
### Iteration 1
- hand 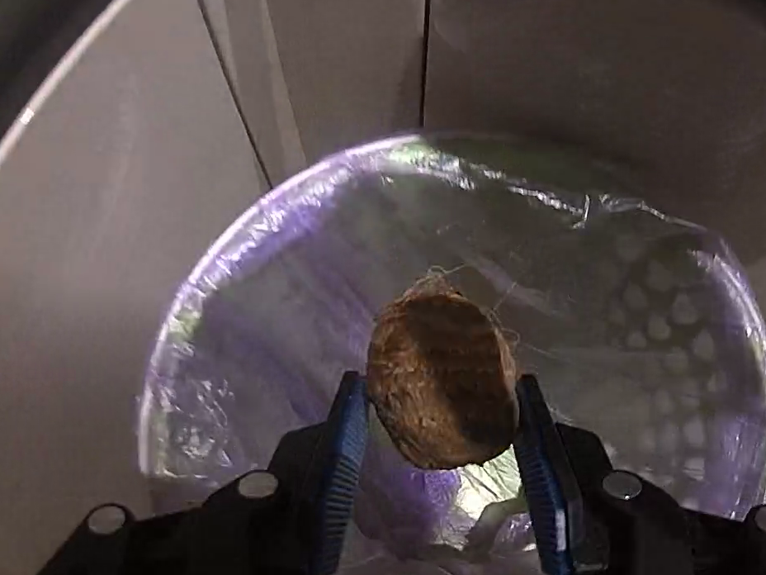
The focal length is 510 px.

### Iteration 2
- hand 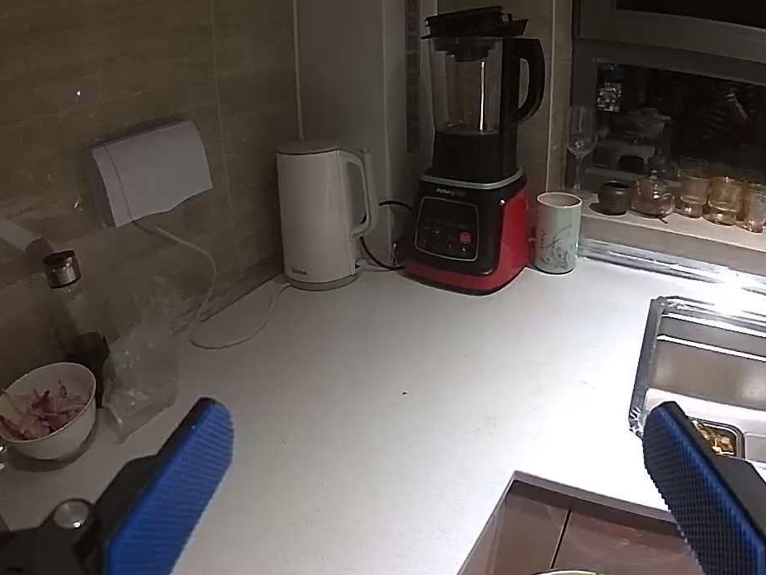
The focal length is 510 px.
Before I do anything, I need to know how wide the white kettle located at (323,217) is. 176 millimetres
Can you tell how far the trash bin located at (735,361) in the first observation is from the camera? 198 millimetres
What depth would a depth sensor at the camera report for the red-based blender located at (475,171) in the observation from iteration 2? 855 millimetres
